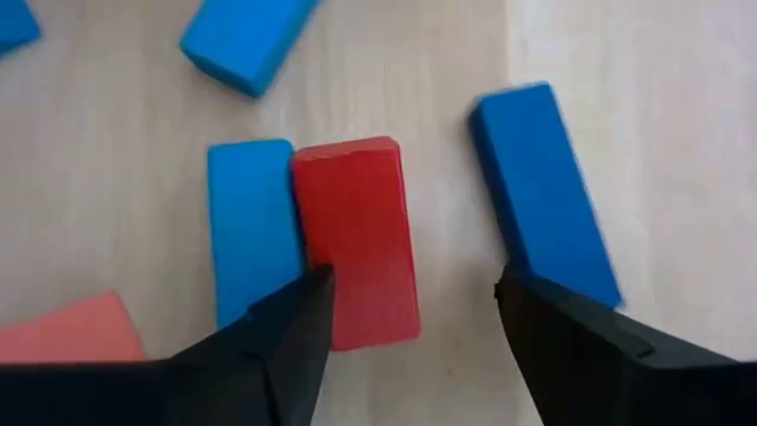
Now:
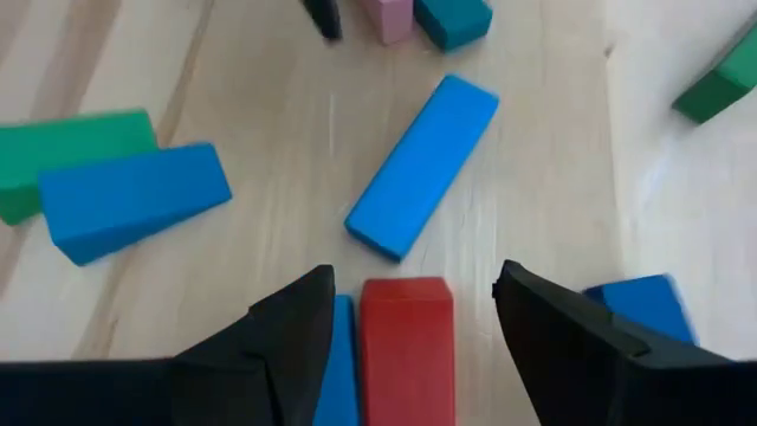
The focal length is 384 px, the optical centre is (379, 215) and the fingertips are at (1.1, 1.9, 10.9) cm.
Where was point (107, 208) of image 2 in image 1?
out of view
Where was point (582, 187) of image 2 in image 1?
out of view
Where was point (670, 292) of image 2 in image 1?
[553, 104]
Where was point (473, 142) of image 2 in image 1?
out of view
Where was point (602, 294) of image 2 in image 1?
[482, 111]
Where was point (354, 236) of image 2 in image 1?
[197, 63]
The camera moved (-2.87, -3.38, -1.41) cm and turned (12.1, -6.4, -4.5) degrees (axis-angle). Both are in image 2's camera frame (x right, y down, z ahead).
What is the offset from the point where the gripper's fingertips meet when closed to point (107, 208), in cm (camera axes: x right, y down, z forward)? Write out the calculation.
Match in image 1: out of view, so can't triangulate
Depth by eye ~ 13.8 cm
Right of the camera = (x - centre x) * depth / focal length = (107 - 379) * 13.8 / 384 = -9.8 cm
Down from the camera = (y - centre y) * depth / focal length = (208 - 215) * 13.8 / 384 = -0.3 cm
From the fingertips = (right, down, depth) - fingertips = (-9.8, -0.3, 13.8) - (1.1, 1.9, 10.9) = (-10.9, -2.2, 2.9) cm
Would closing now pinch that exact spot? no
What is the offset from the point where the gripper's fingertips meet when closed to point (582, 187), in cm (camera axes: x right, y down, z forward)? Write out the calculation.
Match in image 1: out of view, so can't triangulate
Depth by eye ~ 15.4 cm
Right of the camera = (x - centre x) * depth / focal length = (582 - 379) * 15.4 / 384 = 8.1 cm
Down from the camera = (y - centre y) * depth / focal length = (187 - 215) * 15.4 / 384 = -1.1 cm
From the fingertips = (right, down, depth) - fingertips = (8.1, -1.1, 15.4) - (1.1, 1.9, 10.9) = (7.0, -3.0, 4.5) cm
Would closing now pinch that exact spot? no
